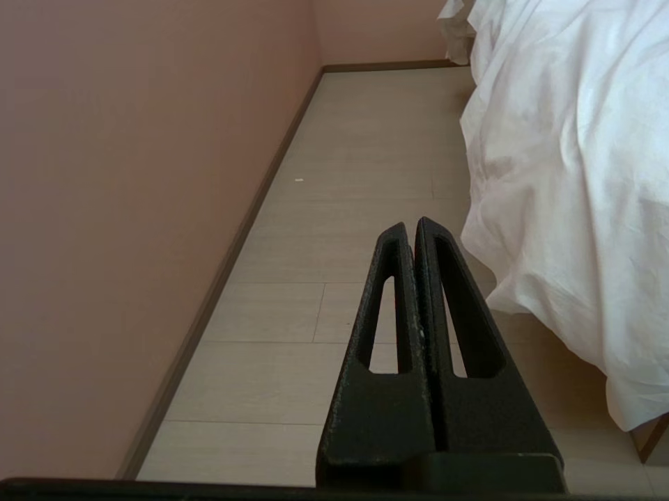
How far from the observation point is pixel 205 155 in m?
1.151

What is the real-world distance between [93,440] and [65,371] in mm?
137

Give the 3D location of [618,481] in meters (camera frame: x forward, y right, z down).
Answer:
(0.698, 0.468, 0.383)

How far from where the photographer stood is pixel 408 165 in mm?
1655

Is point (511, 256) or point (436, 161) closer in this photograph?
point (511, 256)

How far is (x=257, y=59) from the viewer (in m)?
1.544

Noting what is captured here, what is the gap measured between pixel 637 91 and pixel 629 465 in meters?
0.647

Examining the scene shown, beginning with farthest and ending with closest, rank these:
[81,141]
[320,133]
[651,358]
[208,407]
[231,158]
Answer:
[320,133] → [231,158] → [208,407] → [81,141] → [651,358]

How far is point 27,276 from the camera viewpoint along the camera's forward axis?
632mm

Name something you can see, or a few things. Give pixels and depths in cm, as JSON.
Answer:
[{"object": "brown bed leg", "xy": [649, 434], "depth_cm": 68.5}, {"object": "duvet", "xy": [658, 175], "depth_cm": 34.0}]

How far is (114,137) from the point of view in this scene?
2.674ft

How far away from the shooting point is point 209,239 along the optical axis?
3.831 ft

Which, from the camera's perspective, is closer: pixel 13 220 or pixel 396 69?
pixel 13 220

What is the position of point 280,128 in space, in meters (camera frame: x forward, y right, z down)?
(1.782, -0.206, -0.472)

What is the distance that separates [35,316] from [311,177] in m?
1.128

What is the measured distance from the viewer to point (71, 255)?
71.1cm

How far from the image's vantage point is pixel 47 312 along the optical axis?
2.179ft

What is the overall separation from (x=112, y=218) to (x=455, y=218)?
919mm
